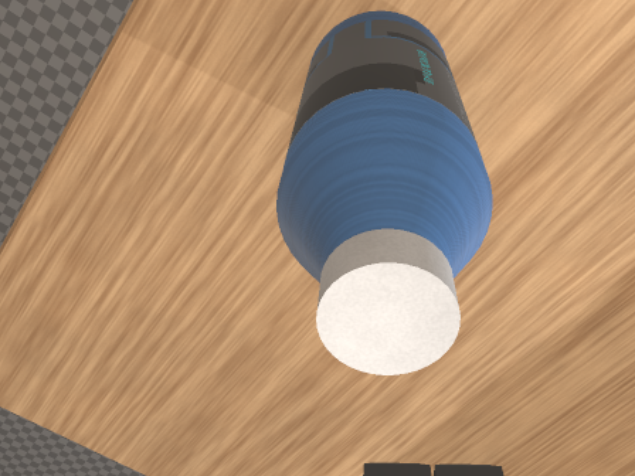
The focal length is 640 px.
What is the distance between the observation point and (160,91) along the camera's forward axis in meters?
0.27

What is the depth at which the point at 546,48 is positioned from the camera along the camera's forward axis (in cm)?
25.3

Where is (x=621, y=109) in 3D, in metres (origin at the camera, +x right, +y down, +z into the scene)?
(0.125, -0.053, 0.264)

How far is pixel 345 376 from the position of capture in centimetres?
35.1

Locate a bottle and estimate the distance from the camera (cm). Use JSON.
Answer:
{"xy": [383, 193], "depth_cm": 14.6}

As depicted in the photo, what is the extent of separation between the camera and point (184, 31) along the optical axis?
10.21 inches

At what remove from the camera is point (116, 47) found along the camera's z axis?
0.868 feet

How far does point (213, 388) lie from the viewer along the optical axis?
363mm

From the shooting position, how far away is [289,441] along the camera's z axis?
0.38m

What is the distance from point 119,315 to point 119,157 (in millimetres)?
91

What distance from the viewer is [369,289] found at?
0.427 feet

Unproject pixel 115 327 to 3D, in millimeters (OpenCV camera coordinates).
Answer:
(-107, 48, 344)
